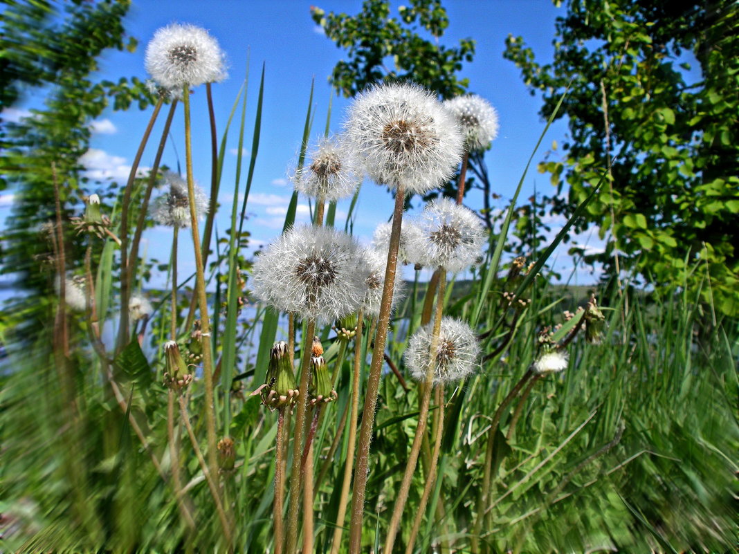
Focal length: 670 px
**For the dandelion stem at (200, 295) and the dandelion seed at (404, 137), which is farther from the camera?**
The dandelion stem

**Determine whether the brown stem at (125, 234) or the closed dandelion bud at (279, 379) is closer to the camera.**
The closed dandelion bud

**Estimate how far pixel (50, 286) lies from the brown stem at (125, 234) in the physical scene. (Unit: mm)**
183 millimetres

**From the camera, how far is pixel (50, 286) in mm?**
151 millimetres

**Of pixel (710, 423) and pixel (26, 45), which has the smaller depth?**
Pixel (26, 45)

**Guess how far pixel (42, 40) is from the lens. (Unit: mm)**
150 millimetres

